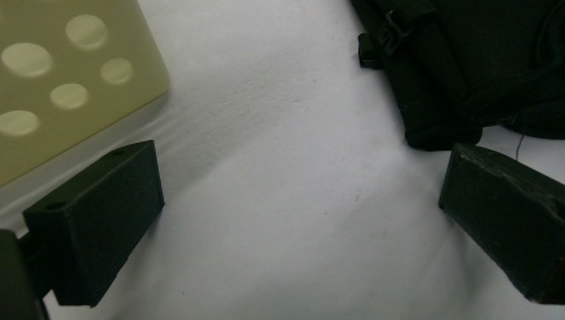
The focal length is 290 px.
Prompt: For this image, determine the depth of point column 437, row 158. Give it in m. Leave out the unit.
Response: 0.10

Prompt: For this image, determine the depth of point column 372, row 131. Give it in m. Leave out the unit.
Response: 0.11

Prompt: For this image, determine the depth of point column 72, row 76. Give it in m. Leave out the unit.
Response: 0.08

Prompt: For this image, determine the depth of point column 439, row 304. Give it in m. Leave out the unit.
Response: 0.08

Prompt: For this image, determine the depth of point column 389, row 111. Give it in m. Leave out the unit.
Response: 0.11

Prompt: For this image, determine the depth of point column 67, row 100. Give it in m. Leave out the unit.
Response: 0.09

